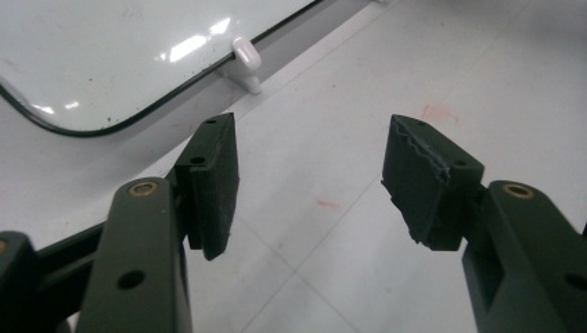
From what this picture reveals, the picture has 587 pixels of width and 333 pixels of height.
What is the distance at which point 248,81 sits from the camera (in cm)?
20.8

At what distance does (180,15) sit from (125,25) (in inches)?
1.20

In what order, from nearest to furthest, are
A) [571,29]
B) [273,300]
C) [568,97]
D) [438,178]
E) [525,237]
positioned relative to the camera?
[525,237], [438,178], [273,300], [568,97], [571,29]

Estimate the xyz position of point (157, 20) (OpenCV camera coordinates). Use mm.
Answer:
(-75, -81, 164)

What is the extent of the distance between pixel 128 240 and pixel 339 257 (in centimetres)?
11.9

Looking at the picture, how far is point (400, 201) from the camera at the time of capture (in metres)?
0.104

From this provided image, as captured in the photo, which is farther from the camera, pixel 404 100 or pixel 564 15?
pixel 564 15

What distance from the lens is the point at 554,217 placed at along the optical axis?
0.066 metres

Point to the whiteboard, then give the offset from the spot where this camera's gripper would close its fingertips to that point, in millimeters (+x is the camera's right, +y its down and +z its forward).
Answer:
(104,63), offset (-100, -48, 43)

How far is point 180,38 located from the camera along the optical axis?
0.171m

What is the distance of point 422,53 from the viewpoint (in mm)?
251

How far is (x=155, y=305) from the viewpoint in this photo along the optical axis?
48mm

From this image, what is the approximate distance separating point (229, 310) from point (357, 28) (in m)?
0.239

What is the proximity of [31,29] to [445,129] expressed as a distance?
240mm

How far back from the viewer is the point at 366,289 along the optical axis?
0.151m

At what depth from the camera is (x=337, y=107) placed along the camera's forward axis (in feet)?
0.697

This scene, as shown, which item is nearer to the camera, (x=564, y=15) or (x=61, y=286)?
(x=61, y=286)

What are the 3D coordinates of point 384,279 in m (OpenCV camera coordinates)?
(0.046, 0.058, 0.154)
